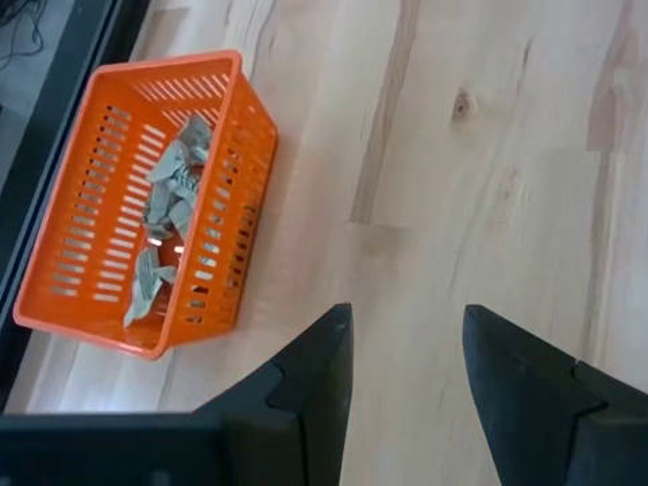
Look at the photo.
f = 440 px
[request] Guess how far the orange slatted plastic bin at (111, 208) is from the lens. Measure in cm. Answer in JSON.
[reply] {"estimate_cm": 28.1}
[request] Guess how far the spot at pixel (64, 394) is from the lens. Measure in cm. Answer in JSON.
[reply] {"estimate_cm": 29.7}
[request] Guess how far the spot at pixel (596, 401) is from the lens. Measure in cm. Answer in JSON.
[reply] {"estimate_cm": 5.7}
